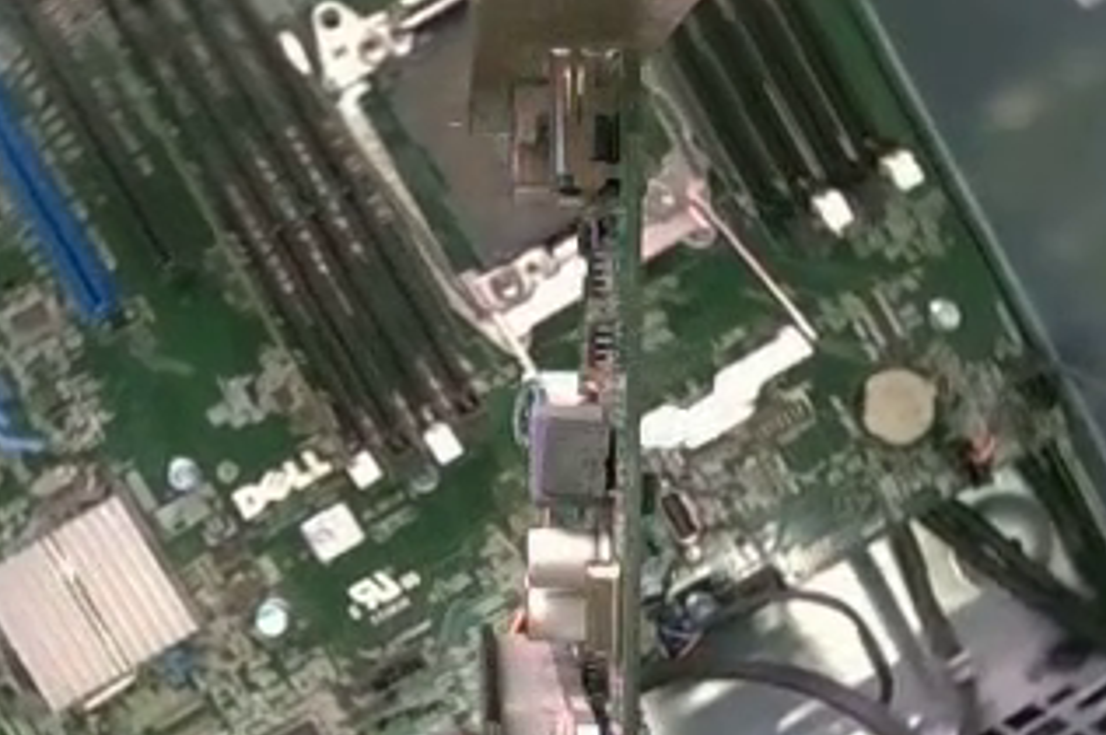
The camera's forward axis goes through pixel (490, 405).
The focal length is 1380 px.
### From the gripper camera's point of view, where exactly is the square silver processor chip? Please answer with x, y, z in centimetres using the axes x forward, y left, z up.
(35.1, 10.3, -5.2)

